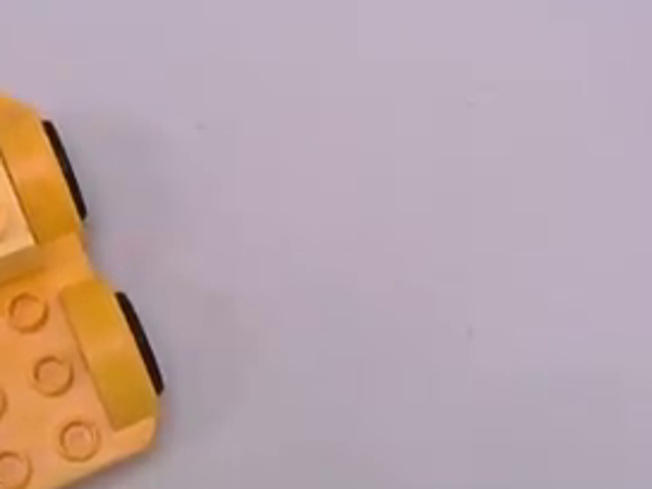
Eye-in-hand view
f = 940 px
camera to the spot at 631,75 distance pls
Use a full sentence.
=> The spot at 631,75 is at a depth of 11.3 in.
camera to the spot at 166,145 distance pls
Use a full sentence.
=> The spot at 166,145 is at a depth of 9.9 in.
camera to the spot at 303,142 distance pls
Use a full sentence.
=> The spot at 303,142 is at a depth of 10.2 in.
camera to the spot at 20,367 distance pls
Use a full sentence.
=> The spot at 20,367 is at a depth of 8.2 in.
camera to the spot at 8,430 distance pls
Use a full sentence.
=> The spot at 8,430 is at a depth of 8.1 in.
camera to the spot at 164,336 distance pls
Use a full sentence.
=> The spot at 164,336 is at a depth of 9.3 in.
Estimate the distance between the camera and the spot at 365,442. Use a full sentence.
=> The spot at 365,442 lies at roughly 9.4 in from the camera.
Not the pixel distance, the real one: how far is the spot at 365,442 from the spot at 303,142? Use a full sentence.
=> The actual distance between the spot at 365,442 and the spot at 303,142 is close to 3.2 in.
